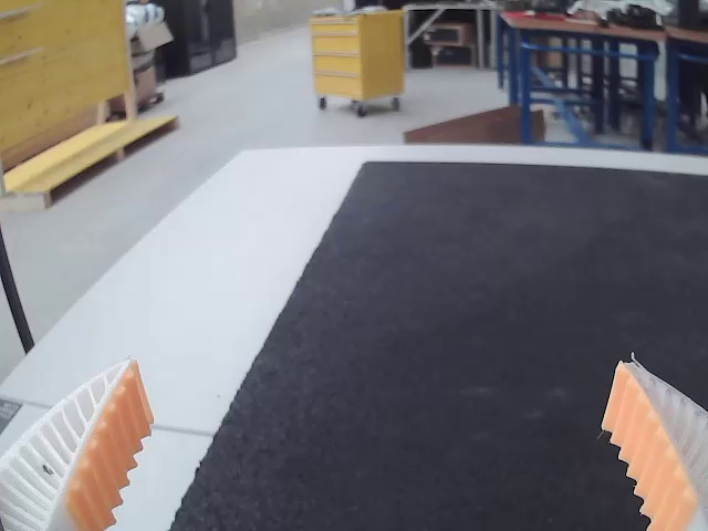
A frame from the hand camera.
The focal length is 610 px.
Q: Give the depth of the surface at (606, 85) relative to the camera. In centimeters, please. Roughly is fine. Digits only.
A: 375
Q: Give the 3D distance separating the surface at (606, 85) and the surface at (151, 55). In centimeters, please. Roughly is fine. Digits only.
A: 410
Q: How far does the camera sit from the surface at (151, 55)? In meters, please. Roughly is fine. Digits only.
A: 5.15
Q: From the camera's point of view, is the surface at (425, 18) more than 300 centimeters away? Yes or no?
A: Yes.
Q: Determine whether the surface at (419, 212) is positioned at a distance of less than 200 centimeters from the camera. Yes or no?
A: Yes.
